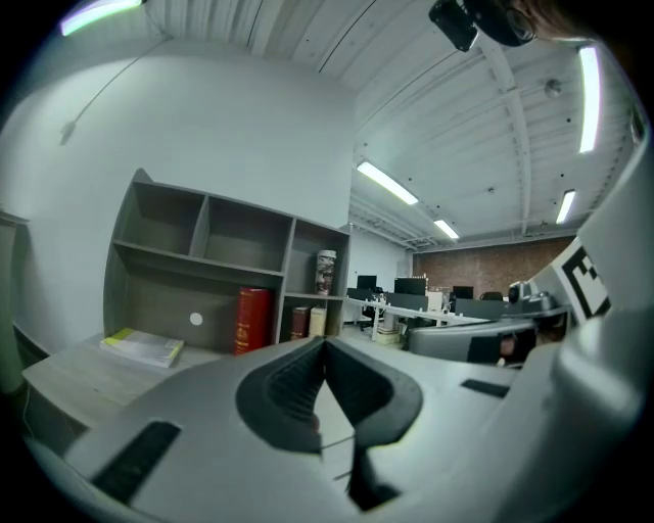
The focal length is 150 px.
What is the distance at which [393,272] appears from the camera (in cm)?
479.6

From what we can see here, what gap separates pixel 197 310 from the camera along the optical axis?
0.463 m

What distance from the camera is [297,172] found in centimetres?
70.6

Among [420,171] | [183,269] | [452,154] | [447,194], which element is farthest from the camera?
[447,194]

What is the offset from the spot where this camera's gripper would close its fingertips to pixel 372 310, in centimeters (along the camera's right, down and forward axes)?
(100.5, 101.4, 314.3)

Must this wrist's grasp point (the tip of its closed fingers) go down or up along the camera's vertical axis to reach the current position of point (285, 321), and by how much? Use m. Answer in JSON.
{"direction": "down", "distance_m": 0.200}

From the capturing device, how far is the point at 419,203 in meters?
2.902

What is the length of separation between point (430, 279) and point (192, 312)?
5.842 m

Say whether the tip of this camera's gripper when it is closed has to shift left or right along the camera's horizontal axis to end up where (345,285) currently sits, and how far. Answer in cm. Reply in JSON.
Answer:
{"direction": "right", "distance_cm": 7.0}

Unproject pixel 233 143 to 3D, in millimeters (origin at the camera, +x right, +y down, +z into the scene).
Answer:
(-431, -550, 546)

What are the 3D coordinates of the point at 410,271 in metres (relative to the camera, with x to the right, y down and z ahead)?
(2.872, 0.321, 4.916)

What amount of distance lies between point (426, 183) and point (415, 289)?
74.70 inches

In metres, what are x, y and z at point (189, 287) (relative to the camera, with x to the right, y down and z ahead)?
(-0.504, 0.095, 0.454)

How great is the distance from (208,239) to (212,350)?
1.387 ft

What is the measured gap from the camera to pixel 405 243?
464.6cm

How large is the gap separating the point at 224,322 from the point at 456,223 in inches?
196.13

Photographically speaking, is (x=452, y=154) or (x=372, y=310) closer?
(x=452, y=154)

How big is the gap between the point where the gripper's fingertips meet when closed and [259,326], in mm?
457

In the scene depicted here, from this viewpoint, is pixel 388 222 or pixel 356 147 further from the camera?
pixel 388 222

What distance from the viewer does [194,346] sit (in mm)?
434

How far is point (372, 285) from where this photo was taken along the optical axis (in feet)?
10.421

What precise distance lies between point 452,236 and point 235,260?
467.7 cm

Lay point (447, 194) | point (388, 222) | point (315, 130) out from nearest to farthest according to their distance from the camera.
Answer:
point (315, 130) → point (447, 194) → point (388, 222)

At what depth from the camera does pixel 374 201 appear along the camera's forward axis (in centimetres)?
319.0

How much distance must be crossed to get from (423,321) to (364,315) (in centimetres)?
128.1

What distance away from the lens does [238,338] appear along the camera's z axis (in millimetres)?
399

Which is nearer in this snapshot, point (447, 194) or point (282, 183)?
point (282, 183)
